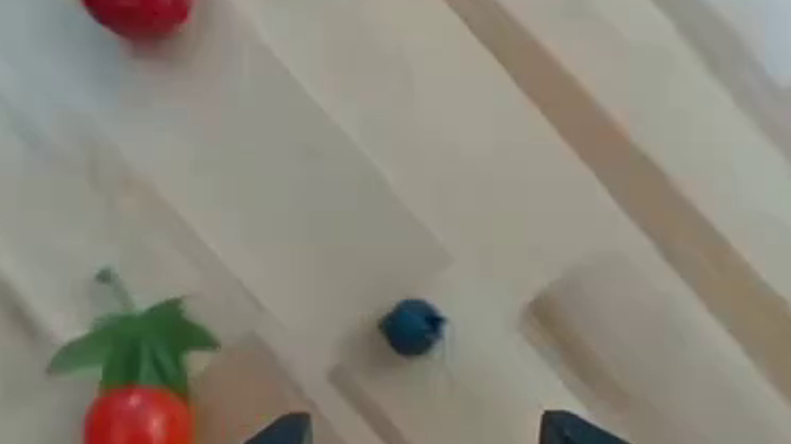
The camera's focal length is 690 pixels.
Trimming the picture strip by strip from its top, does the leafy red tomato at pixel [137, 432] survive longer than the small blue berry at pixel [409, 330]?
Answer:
yes
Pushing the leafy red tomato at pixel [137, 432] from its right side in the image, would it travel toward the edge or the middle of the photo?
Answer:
the edge
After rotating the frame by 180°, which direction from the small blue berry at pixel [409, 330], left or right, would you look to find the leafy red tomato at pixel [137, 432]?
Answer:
right
